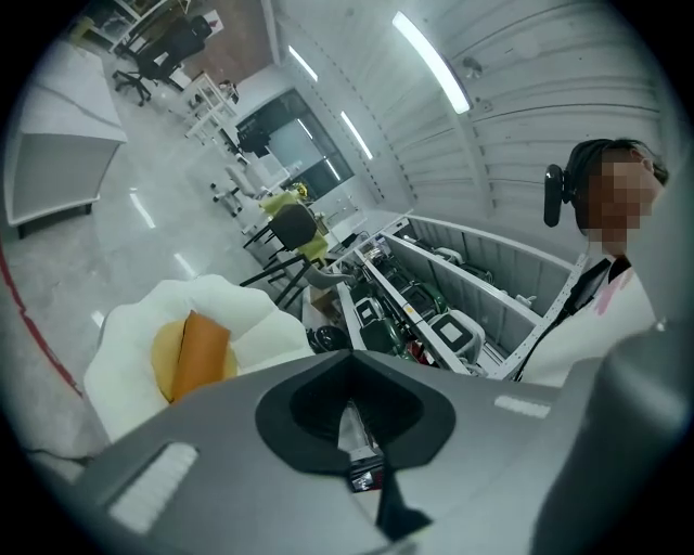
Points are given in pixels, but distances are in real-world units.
point-to-point distance the spot at pixel 281,176–the spot at pixel 254,142:
3.04 m.
more distant of the spot at pixel 281,176 / the spot at pixel 236,270:
The spot at pixel 281,176.
the spot at pixel 238,182 to the spot at pixel 438,157 dist:
2.81 m.
spatial distance the spot at pixel 236,270 to the spot at pixel 222,372:
1.08 m.
the spot at pixel 238,182-to-spot at pixel 254,142 depth gap:
1.79 m.
the spot at pixel 222,372 range from camera:
0.45 m.
the spot at pixel 354,320 depth:
1.29 m.
